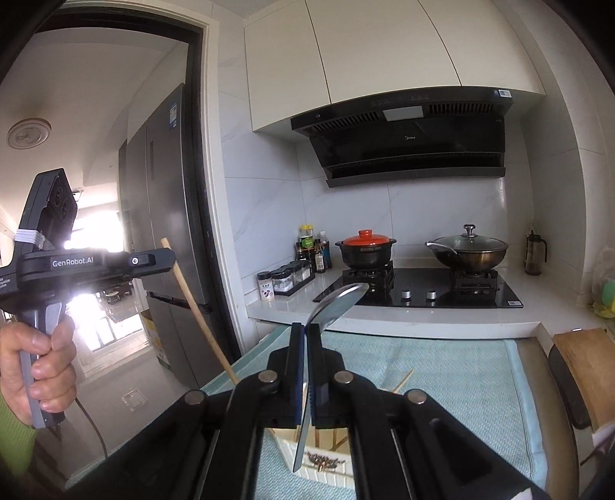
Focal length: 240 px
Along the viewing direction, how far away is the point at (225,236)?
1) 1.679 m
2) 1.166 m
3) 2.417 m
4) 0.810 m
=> 4
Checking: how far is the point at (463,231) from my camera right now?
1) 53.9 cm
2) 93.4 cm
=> 2
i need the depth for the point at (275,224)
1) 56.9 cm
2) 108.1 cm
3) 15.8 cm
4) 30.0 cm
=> 2
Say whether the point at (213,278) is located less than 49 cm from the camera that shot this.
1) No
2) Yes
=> 1
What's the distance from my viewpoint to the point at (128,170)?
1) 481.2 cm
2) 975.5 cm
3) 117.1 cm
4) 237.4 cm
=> 3
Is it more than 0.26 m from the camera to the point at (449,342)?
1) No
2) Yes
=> 2
